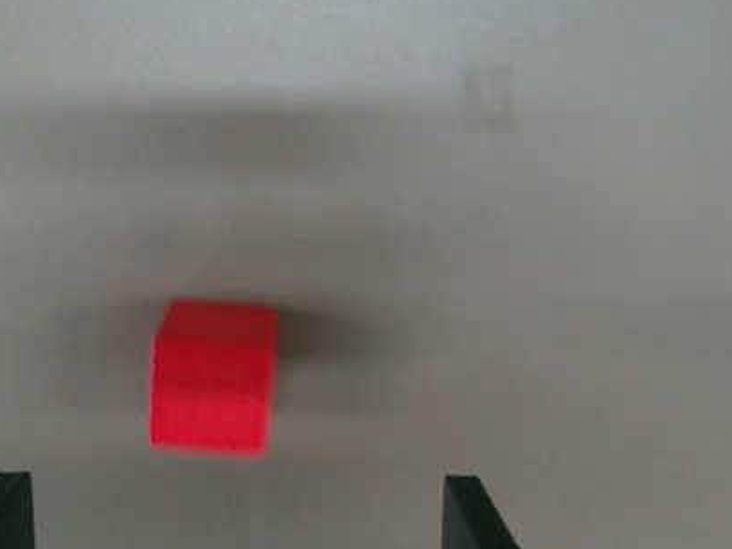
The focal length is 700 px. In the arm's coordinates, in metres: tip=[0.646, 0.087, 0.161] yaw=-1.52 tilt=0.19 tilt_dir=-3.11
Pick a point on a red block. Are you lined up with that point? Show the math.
Red block: at (213, 350)
Spot straight below the gripper: (261, 264)
Gap right in the image ≈ -0.018 m
Gap up in the image ≈ -0.019 m
Image right, in the arm's axes = (cos(yaw), sin(yaw)) = (cos(-1.52), sin(-1.52)) = (0.051, -0.999)
Image up, in the arm's axes = (-sin(yaw), cos(yaw)) = (0.999, 0.051)
Move = gap right · image right + gap up · image up = -0.018 · (0.051, -0.999) + (-0.019) · (0.999, 0.051) = (-0.020, 0.017) m
Target = tip + move = (0.646, 0.087) + (-0.020, 0.017) = (0.626, 0.104) m
Length of the move = √((-0.020)² + 0.017²) = 0.026 m
Lined up (within 0.02 m)? 0.026 ≥ 0.02, so no
